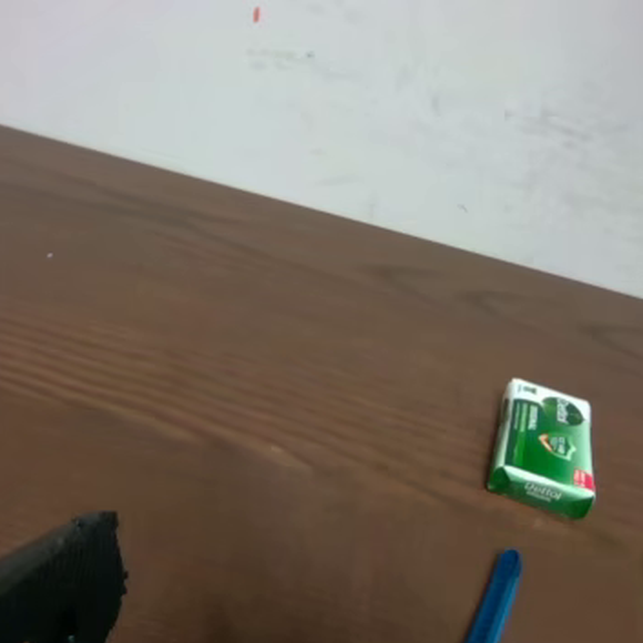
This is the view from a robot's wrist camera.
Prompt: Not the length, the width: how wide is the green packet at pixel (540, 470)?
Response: 0.05 m

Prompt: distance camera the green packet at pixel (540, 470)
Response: 0.33 m

